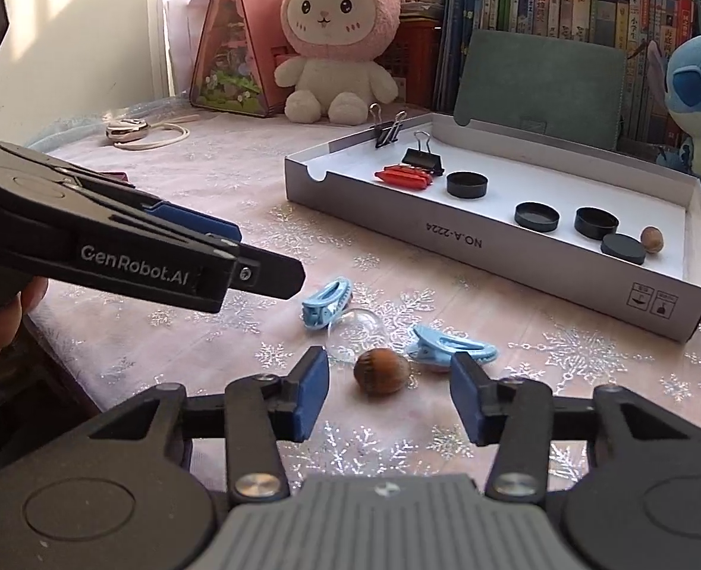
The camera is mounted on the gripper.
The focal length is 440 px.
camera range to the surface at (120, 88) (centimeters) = 60.1
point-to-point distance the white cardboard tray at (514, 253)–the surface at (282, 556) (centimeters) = 22.3
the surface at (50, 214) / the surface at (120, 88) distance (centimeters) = 65.5
